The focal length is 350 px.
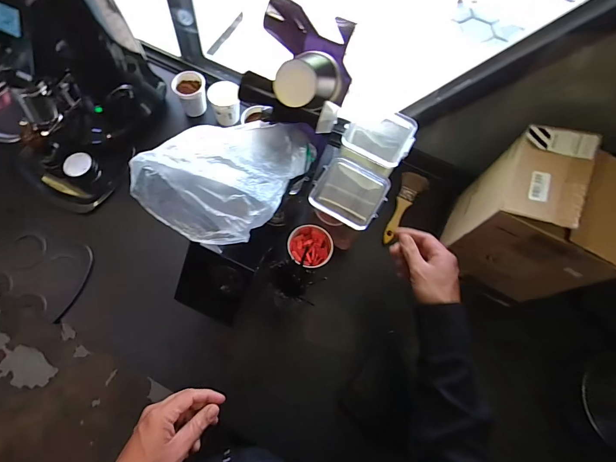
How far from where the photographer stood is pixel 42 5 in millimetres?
499

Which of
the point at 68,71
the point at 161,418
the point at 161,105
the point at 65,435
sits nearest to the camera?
the point at 161,418

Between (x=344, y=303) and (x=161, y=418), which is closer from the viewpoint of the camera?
(x=161, y=418)

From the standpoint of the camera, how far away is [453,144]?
2.520 feet

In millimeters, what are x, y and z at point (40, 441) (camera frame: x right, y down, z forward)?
(-1071, 844, 1280)

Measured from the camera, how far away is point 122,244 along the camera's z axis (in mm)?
716

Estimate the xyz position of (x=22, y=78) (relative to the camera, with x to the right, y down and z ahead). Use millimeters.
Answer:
(-475, -254, 528)

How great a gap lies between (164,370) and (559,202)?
75.1cm

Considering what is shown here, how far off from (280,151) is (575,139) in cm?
40.5

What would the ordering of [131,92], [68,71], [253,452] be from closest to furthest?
[253,452] → [68,71] → [131,92]

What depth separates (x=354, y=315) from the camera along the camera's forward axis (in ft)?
2.157

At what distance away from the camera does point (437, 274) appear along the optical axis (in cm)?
49.5

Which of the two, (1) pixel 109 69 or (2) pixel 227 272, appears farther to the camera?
(1) pixel 109 69

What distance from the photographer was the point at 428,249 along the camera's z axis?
531 mm

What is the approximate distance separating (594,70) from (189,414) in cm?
84.8

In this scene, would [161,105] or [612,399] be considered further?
[161,105]

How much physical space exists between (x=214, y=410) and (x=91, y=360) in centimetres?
126.7

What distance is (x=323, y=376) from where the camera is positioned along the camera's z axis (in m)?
0.686

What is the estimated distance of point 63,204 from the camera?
0.678 metres

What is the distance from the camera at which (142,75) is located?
72.8cm

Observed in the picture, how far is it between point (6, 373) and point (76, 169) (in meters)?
1.260

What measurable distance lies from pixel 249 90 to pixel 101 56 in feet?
1.471

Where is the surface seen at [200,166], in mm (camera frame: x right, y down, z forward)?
(-108, -64, 332)
